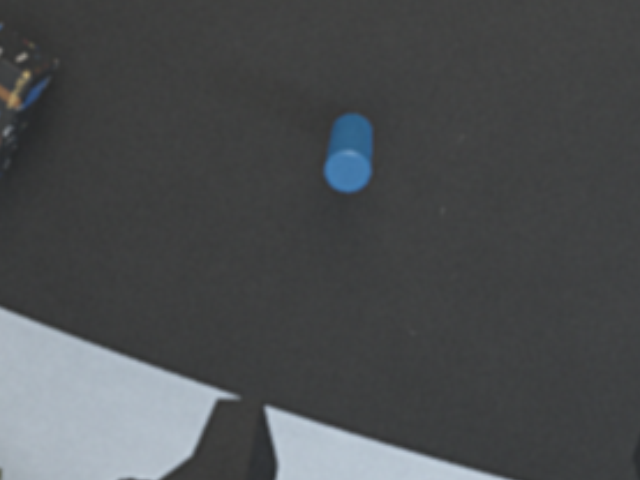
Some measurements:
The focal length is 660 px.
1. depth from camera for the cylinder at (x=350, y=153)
11.9 in
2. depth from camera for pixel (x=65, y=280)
16.5 in
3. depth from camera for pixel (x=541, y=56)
12.6 in
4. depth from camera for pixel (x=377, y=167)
14.2 in
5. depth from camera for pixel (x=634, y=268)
15.0 in
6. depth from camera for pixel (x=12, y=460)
60.2 in
